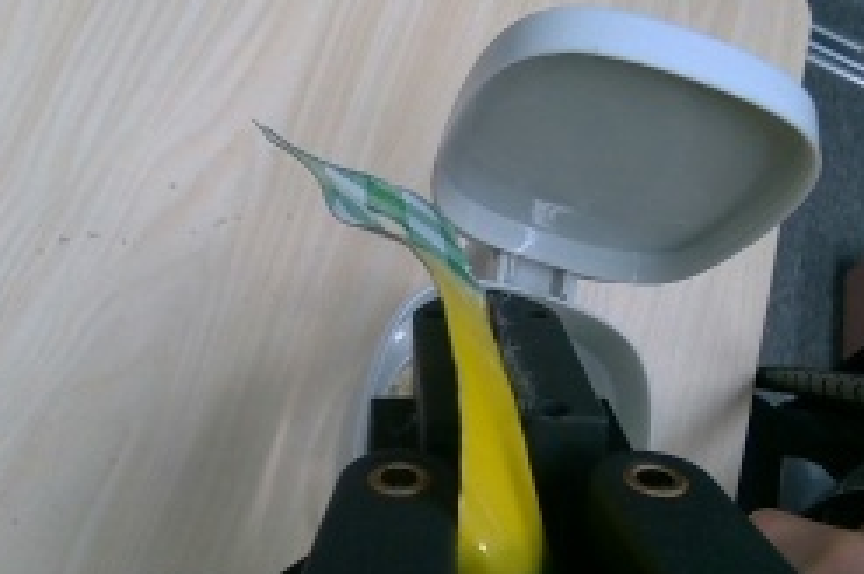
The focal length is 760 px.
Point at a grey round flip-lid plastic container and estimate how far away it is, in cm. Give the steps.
Location: (627, 162)
Endpoints: (461, 96), (793, 206)
Size in pixels = sqrt((793 - 461)**2 + (206 - 96)**2) = 350 px
Physical size ~ 7.4 cm
Distance from the camera = focal length * physical size / size in pixels = 760 * 7.4 / 350 = 16.1 cm
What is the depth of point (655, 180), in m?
0.175
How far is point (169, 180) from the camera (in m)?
0.302
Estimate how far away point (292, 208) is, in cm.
30.8
